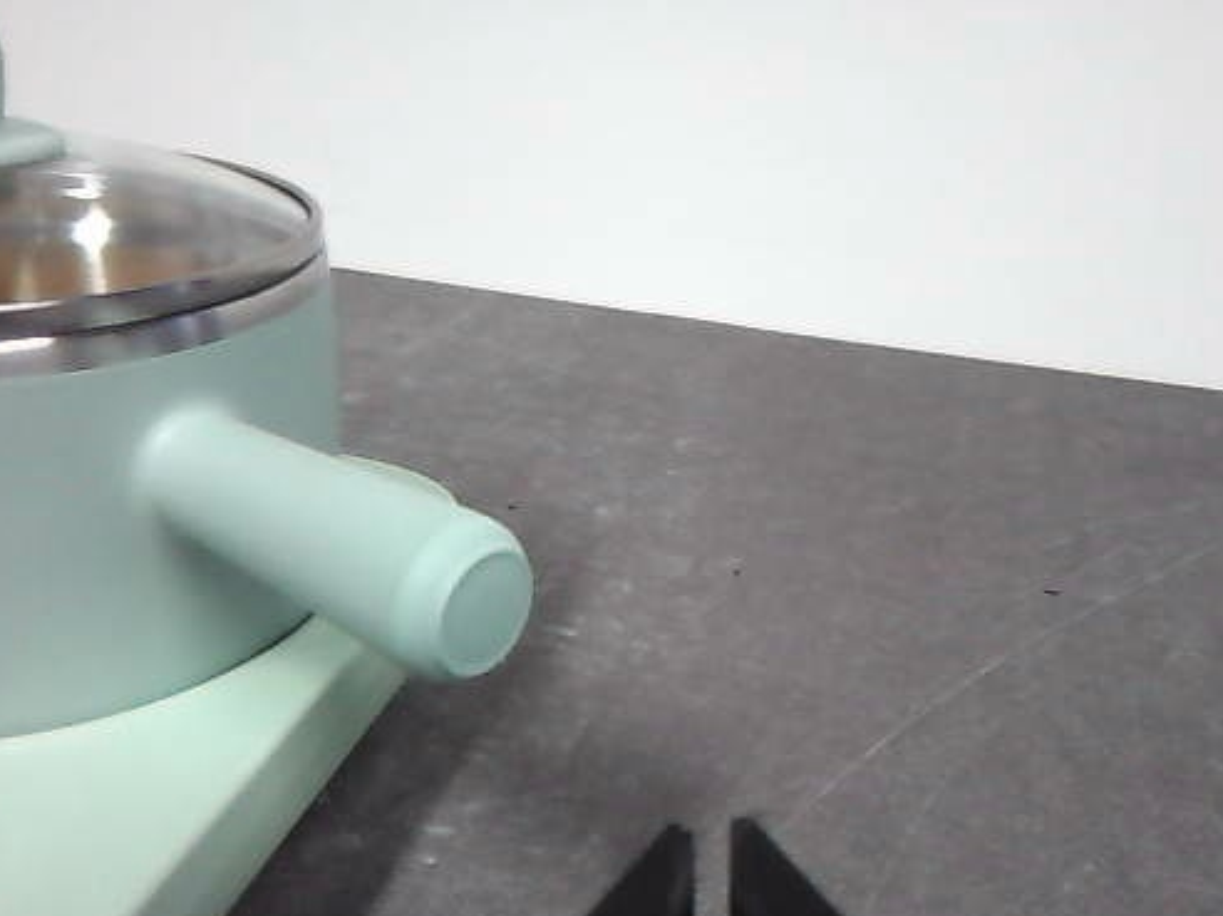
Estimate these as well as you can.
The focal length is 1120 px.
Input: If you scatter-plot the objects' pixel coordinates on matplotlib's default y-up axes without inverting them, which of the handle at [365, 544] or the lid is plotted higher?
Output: The handle
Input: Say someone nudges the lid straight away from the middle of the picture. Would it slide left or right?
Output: Left
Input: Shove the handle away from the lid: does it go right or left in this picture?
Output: Right
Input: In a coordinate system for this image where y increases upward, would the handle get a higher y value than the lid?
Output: No
